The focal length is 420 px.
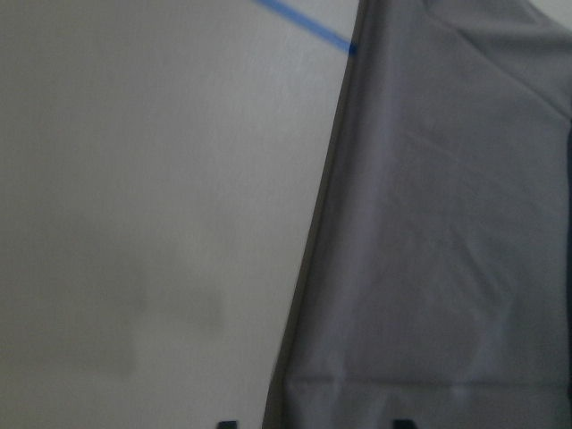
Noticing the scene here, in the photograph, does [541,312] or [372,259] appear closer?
[372,259]

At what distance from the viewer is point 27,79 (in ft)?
0.61

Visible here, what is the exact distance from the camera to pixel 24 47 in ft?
0.62

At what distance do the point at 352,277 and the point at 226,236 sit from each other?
0.09 m

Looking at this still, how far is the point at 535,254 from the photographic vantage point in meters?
0.36

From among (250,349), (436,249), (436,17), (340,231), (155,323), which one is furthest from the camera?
(436,17)

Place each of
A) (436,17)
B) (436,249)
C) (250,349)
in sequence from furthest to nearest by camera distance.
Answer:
(436,17), (436,249), (250,349)

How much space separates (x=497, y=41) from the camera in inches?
14.81

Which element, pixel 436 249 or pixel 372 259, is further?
pixel 436 249

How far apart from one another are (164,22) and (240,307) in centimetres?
15.8

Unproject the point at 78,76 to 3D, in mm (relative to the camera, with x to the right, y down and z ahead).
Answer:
(-99, -67, 197)

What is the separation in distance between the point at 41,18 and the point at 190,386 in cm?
18.9

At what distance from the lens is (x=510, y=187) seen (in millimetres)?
355

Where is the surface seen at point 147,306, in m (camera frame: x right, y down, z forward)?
(-0.066, 0.043, 0.199)

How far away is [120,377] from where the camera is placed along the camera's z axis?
18.9 centimetres

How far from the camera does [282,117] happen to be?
25.1 centimetres

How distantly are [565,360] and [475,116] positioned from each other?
0.23 meters

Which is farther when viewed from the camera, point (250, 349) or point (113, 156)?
point (250, 349)

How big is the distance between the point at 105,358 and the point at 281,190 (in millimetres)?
125

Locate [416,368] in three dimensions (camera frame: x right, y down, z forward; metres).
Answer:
(0.086, 0.100, 0.275)

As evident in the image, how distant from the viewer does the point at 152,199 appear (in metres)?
0.21

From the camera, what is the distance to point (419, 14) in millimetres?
327

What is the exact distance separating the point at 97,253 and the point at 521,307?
1.056 ft
